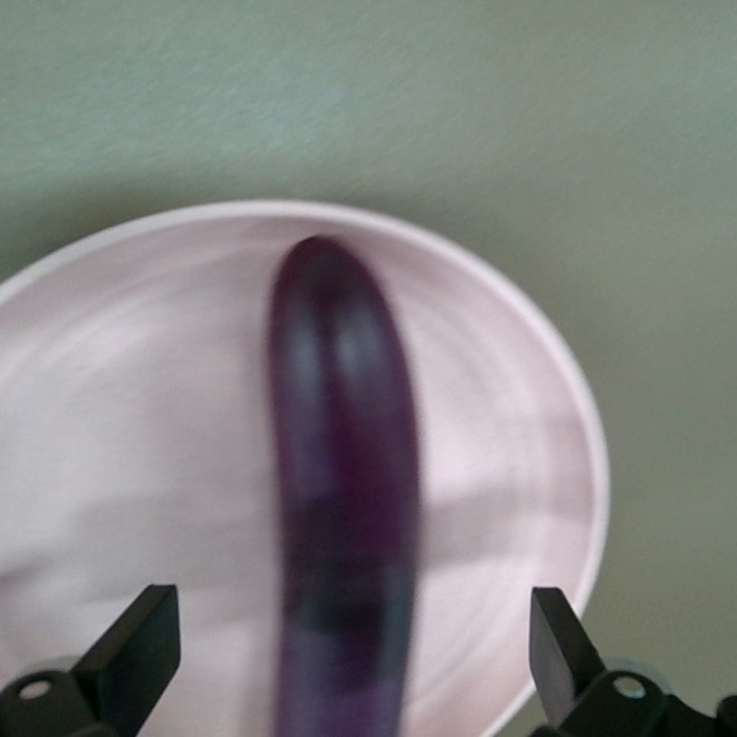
In this image, the plate at (85, 423) sits on the gripper's left.
The gripper's vertical error to the plate at (85, 423), expressed in its own frame, is 5.1 cm up.
The TCP, moving up or down in the tool frame to center on the purple eggplant at (340, 383), needs to go 6.2 cm up.
The plate at (85, 423) lies at roughly 15.1 cm from the camera.
